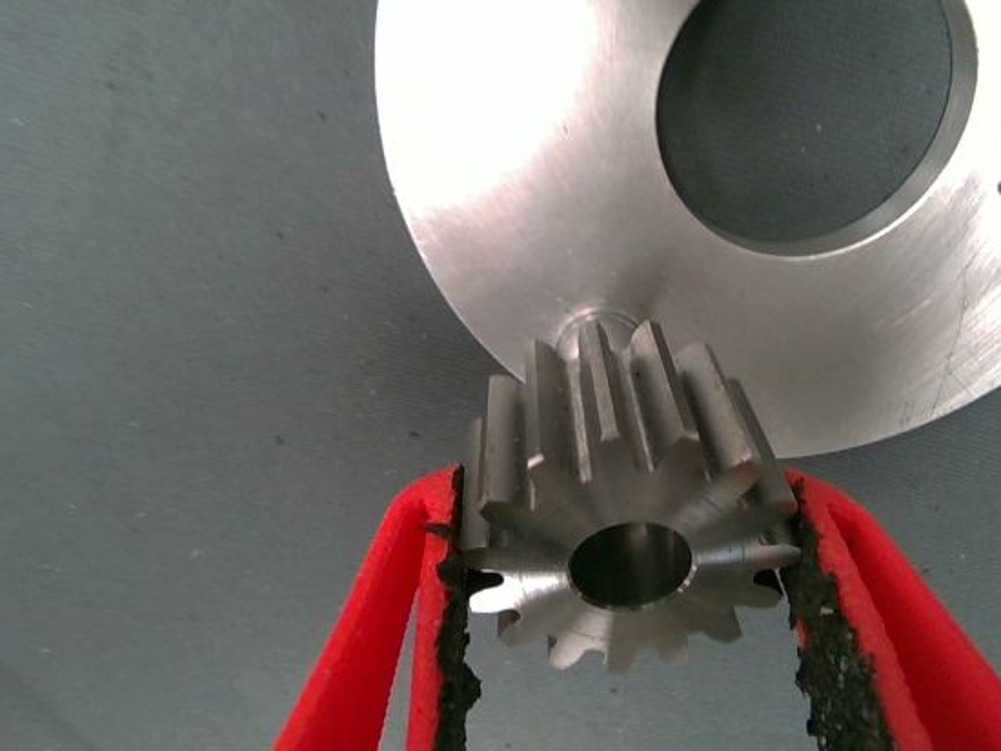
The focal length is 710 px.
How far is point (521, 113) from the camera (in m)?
0.116
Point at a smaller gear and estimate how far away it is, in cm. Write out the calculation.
Pixel: (628, 504)
Opposite edges: (463, 496), (792, 496)
Apparent span = 792 - 463 = 329 px
Real span ≈ 3.9 cm
Depth = focal length * real span / apparent span = 710 * 3.9 / 329 = 8.4 cm
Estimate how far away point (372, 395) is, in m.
0.148
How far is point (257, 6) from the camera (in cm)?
11.4
